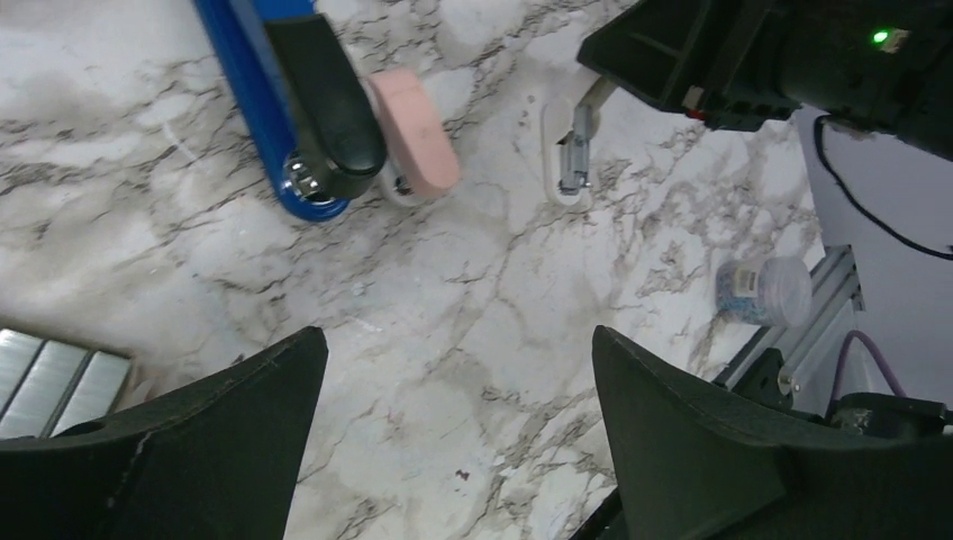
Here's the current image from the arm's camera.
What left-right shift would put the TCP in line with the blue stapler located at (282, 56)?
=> left 6.2cm
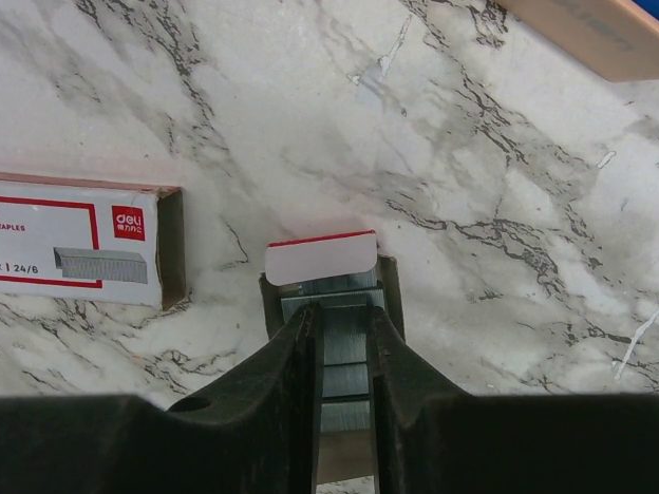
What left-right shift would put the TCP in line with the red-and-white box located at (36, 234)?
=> left 9.2cm
